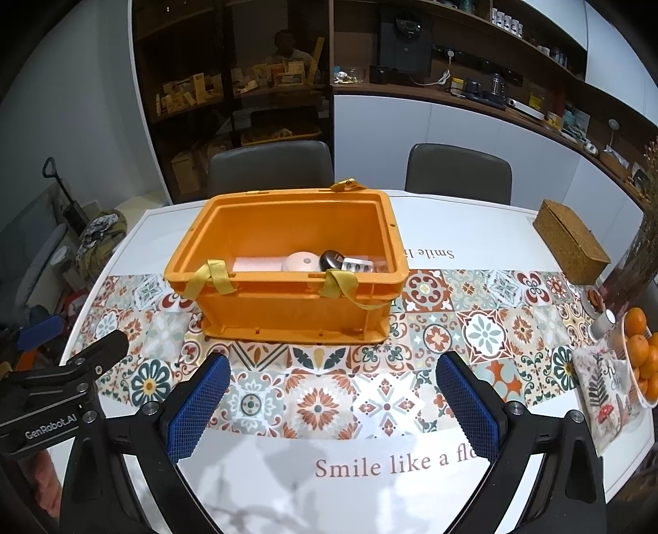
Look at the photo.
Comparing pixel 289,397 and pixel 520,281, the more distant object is pixel 520,281.
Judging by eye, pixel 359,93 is 747 mm from the camera.
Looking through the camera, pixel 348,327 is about 356 mm away.
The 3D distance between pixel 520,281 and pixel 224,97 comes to 1185 mm.
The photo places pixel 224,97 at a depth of 765 mm.
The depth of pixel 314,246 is 450 mm.
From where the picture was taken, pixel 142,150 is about 1100 mm away.
